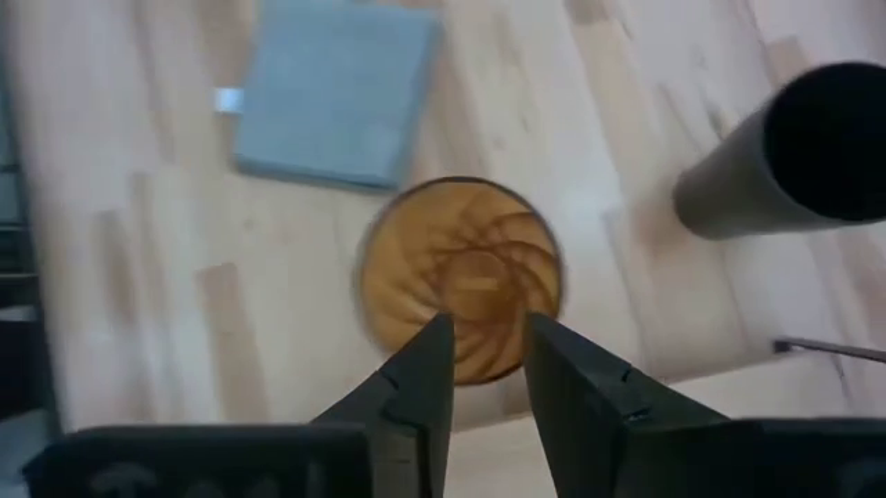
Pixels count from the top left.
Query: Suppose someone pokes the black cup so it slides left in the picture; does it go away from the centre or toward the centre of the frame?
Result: Toward the centre
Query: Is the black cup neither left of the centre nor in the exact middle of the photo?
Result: Yes
